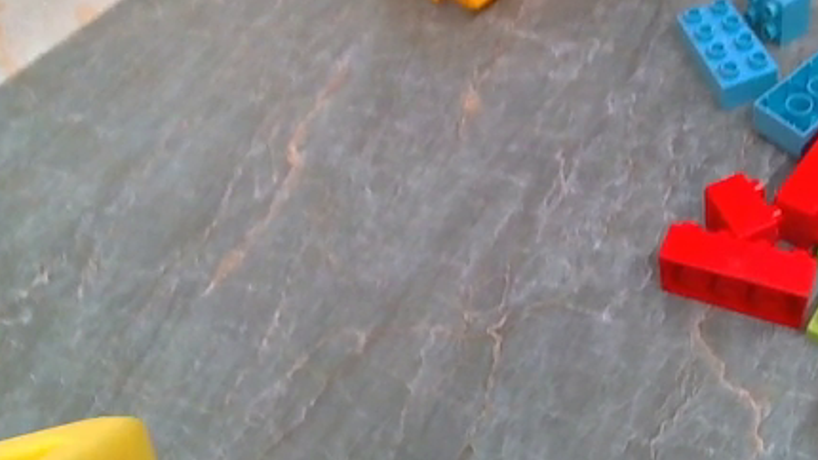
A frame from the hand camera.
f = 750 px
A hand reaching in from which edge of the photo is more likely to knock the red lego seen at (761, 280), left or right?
Right
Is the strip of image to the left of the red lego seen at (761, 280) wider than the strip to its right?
Yes
